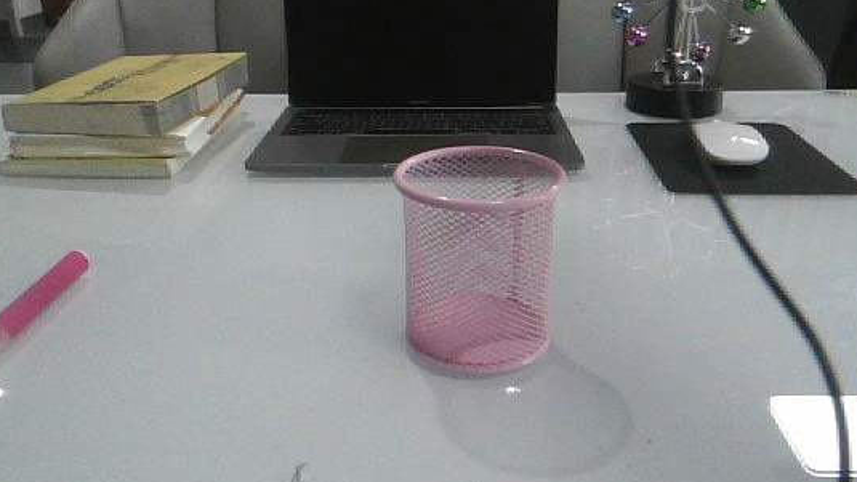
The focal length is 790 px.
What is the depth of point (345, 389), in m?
0.40
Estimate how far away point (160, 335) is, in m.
0.45
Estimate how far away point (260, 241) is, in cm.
57.2
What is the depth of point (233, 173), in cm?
70.0
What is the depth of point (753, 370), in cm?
41.7
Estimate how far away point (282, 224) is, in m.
0.60
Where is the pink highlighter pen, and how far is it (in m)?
(34, 300), 0.462 m
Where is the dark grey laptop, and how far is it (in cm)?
(404, 32), 87.1 cm
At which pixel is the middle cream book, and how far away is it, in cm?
(181, 138), 69.7 cm
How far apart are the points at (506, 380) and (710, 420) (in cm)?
10.1
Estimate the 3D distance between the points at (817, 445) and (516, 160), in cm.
20.8
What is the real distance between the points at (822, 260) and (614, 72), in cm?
65.2
